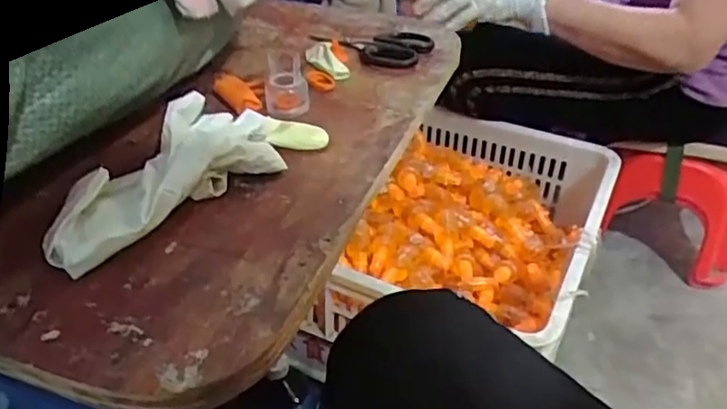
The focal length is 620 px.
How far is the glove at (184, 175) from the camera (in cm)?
36.7
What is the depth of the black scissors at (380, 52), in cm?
53.1
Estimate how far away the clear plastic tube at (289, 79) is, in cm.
44.1
